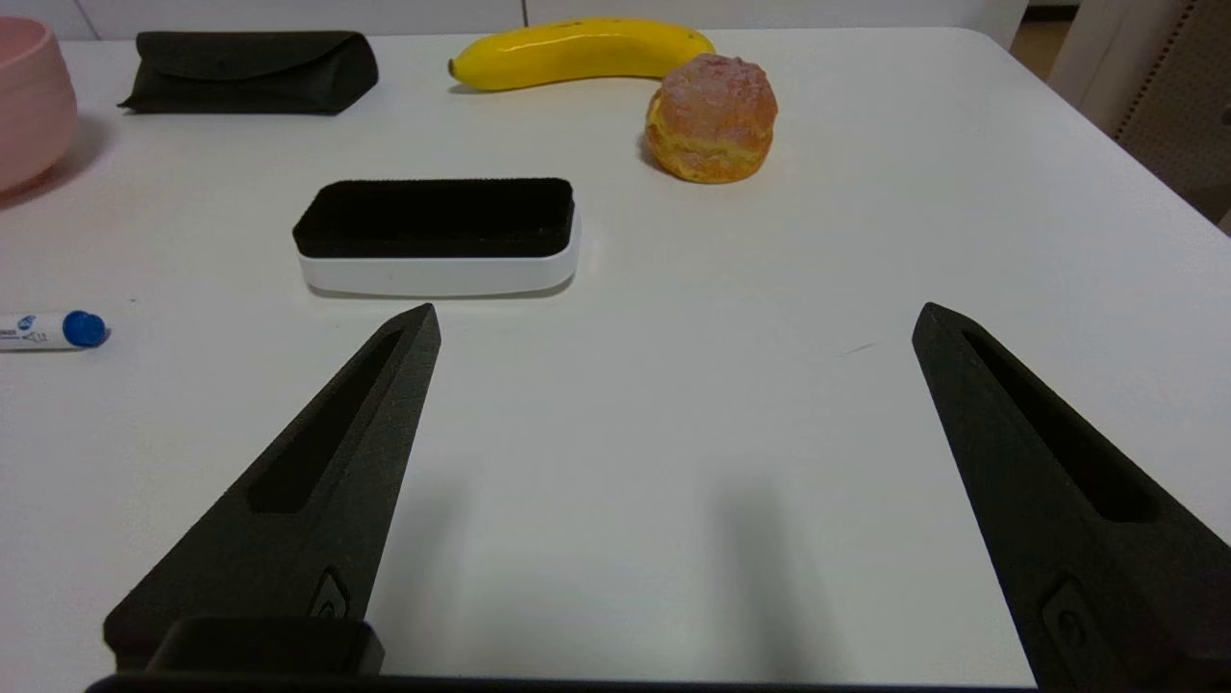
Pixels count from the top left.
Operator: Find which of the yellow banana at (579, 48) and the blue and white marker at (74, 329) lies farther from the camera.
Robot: The yellow banana
